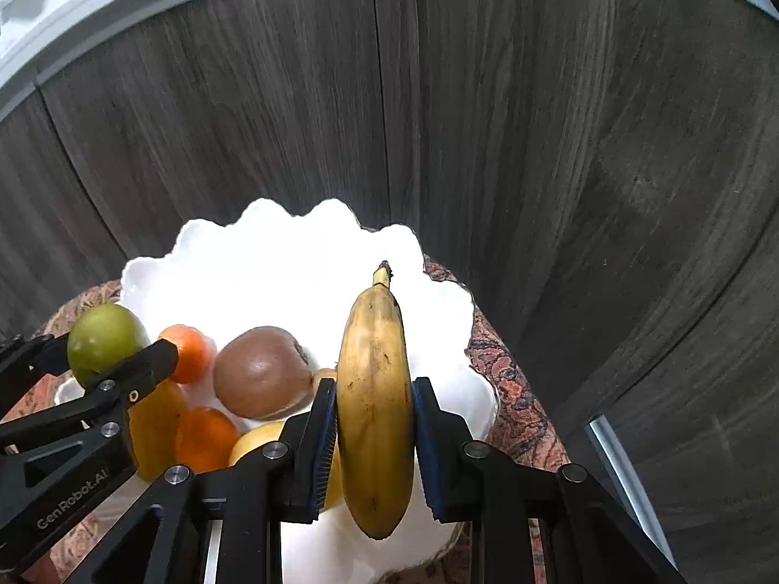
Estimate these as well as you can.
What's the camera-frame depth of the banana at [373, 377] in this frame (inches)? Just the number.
4.1
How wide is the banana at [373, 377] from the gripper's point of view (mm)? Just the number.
24
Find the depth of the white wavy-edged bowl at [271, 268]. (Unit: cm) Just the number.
25.2
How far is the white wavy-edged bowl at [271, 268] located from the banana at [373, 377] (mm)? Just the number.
176
